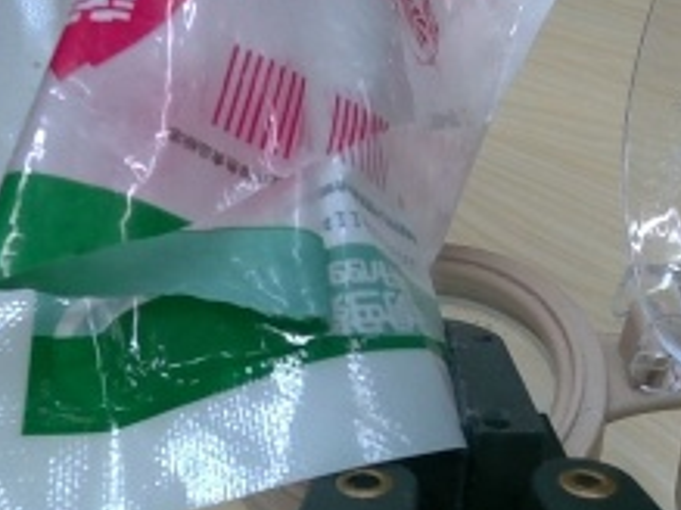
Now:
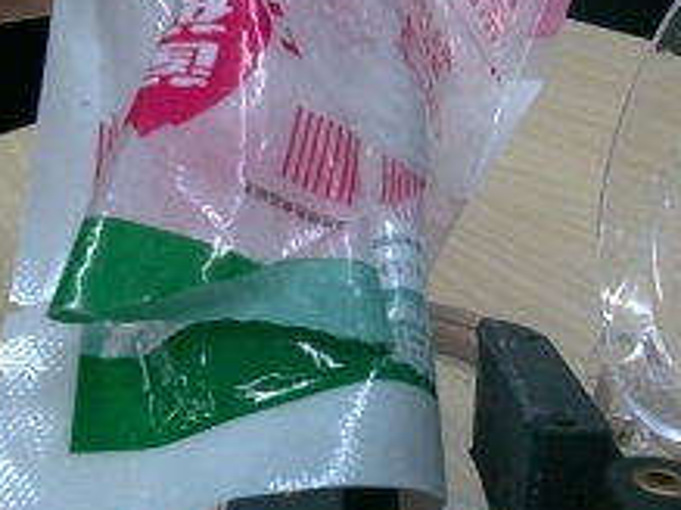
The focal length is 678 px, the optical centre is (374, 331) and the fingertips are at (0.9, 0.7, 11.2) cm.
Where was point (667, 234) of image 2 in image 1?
out of view
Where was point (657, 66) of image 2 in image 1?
out of view
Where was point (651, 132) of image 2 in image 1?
[676, 55]
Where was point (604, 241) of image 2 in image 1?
[630, 170]
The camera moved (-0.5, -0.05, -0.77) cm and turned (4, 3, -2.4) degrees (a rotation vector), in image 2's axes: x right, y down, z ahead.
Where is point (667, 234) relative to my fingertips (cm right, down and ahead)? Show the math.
Match in image 1: out of view, so can't triangulate
Depth by eye ~ 14.3 cm
Right of the camera = (x - centre x) * depth / focal length = (667 - 374) * 14.3 / 678 = 6.2 cm
Down from the camera = (y - centre y) * depth / focal length = (234 - 331) * 14.3 / 678 = -2.0 cm
Offset = (right, down, depth) - fingertips = (6.2, -2.0, 14.3) - (0.9, 0.7, 11.2) = (5.3, -2.7, 3.1) cm
If I closed now, would that point be between the fingertips? no
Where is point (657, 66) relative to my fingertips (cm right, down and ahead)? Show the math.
Match in image 1: out of view, so can't triangulate
Depth by eye ~ 13.1 cm
Right of the camera = (x - centre x) * depth / focal length = (657 - 374) * 13.1 / 678 = 5.5 cm
Down from the camera = (y - centre y) * depth / focal length = (66 - 331) * 13.1 / 678 = -5.1 cm
Offset = (right, down, depth) - fingertips = (5.5, -5.1, 13.1) - (0.9, 0.7, 11.2) = (4.6, -5.8, 1.9) cm
If I closed now, would that point be between the fingertips? no
